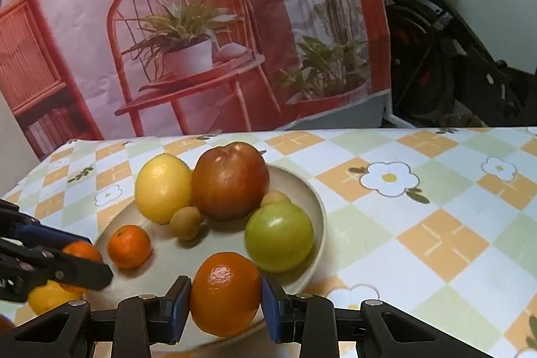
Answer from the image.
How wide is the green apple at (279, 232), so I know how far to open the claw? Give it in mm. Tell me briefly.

Something like 47 mm.

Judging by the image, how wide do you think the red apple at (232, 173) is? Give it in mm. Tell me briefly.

That'd be about 65 mm.

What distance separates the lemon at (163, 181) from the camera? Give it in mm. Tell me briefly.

Looks like 271 mm.

